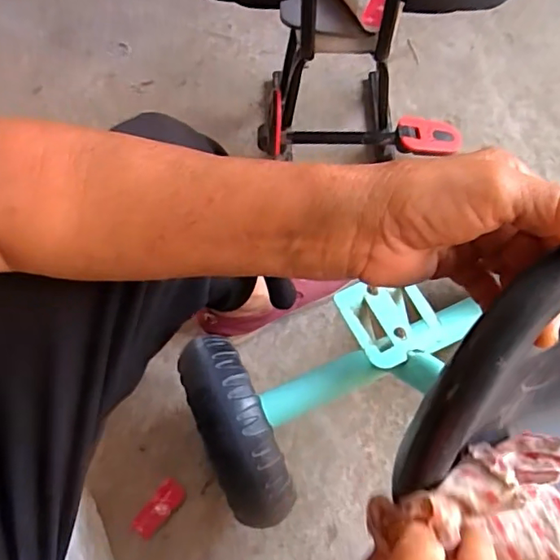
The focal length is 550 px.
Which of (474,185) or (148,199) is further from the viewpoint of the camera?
(148,199)

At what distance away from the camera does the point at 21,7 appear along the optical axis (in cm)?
103.6

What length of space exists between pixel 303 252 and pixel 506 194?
9.3 centimetres

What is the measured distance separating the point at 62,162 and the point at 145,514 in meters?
0.51

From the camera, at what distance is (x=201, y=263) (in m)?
0.28

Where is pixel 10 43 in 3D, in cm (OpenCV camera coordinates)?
(-50.4, -44.3, 101.9)

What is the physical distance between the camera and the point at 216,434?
0.50 metres

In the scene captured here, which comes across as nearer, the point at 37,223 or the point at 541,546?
the point at 37,223

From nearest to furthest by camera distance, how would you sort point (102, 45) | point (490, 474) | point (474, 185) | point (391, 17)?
1. point (474, 185)
2. point (490, 474)
3. point (391, 17)
4. point (102, 45)

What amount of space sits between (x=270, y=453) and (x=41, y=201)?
1.056 ft

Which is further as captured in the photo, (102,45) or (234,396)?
(102,45)

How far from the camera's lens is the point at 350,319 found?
576mm

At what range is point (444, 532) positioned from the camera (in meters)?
0.30

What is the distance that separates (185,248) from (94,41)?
88.6 centimetres

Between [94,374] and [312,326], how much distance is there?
1.386 ft

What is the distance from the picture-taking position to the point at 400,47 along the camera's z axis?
941 millimetres

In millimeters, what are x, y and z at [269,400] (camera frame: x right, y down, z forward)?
(-11, 126, 581)

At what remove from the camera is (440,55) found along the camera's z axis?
37.35 inches

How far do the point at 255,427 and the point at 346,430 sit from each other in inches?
8.89

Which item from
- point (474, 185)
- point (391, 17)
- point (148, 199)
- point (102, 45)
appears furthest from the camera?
point (102, 45)

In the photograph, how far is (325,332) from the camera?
29.00 inches

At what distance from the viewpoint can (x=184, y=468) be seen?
26.44 inches

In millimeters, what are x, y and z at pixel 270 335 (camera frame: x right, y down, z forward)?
(-13, 75, 746)
